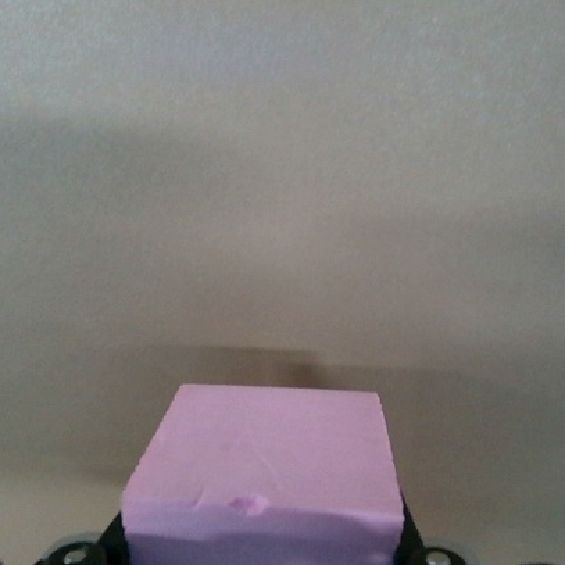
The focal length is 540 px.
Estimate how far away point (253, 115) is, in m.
0.18
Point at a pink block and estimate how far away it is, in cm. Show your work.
Location: (261, 500)
Endpoints: (122, 515), (401, 515)
Span in pixels = 401 - 122 = 279 px
Real span ≈ 6.2 cm
Distance from the camera = focal length · real span / span in pixels = 540 · 6.2 / 279 = 12.0 cm
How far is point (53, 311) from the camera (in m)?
0.21
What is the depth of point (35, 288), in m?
0.20
